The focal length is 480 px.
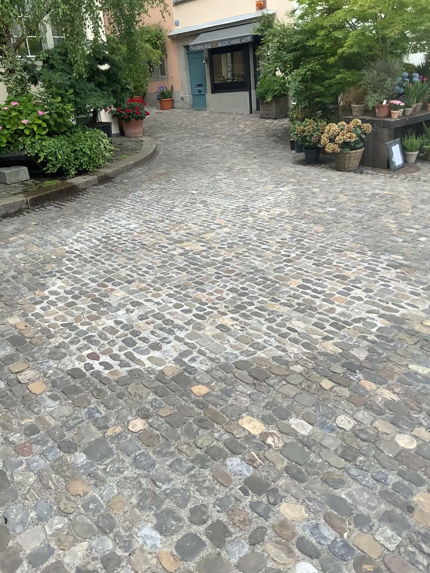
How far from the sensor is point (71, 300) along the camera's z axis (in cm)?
358

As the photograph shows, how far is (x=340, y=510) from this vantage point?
1779 mm

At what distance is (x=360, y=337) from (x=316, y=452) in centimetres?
105

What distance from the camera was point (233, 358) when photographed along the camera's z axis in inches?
109

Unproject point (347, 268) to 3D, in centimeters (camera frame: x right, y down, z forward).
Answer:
(110, -10, 393)

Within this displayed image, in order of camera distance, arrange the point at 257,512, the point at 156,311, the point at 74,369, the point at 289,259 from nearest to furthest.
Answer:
the point at 257,512, the point at 74,369, the point at 156,311, the point at 289,259

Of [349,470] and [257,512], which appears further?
[349,470]

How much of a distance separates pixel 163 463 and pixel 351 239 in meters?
3.25

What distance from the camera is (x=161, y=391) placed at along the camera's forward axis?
97.8 inches

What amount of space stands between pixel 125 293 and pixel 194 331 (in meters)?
0.84

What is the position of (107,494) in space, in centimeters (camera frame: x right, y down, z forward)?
(-42, 84, 187)

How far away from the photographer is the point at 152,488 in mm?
1896

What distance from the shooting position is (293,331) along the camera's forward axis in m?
3.02

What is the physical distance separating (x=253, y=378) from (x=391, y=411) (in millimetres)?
713

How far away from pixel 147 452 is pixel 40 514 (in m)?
0.48

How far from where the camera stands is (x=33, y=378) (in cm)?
264

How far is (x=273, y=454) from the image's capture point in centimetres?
205

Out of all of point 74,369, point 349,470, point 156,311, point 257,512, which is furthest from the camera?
point 156,311

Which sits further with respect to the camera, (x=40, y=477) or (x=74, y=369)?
(x=74, y=369)

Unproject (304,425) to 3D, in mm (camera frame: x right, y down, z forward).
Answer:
(420, 673, 2211)

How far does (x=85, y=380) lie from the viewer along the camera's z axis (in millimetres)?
2592

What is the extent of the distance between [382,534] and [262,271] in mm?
2498

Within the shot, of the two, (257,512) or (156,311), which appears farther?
(156,311)
